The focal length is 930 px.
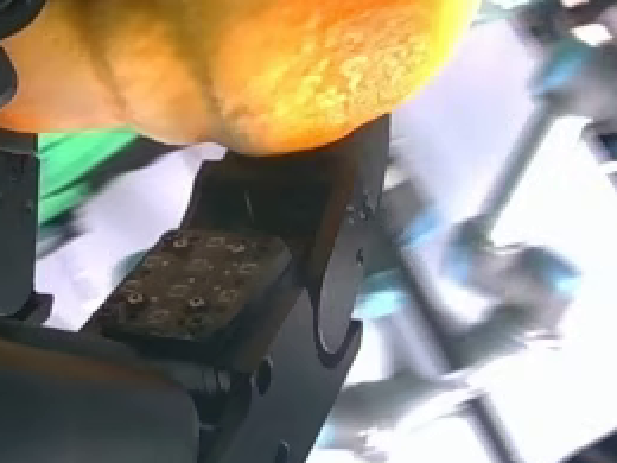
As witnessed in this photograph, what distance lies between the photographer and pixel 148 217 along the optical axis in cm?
182.8

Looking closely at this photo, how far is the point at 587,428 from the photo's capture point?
1.89 meters

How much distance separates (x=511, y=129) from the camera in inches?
75.35

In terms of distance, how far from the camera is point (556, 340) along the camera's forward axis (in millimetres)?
1711
